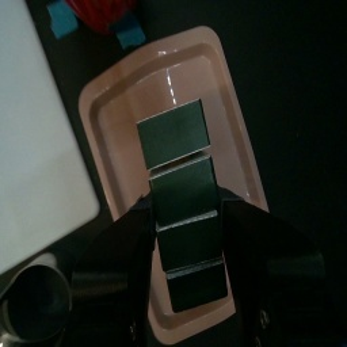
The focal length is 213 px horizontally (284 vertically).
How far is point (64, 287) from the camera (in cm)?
20.7
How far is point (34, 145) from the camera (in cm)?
20.2
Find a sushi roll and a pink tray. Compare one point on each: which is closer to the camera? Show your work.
Sushi roll: at (181, 143), depth ≈ 11.0 cm
Pink tray: at (136, 81), depth ≈ 21.1 cm
Depths: 11.0 < 21.1
Closer: sushi roll
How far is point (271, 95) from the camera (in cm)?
22.8
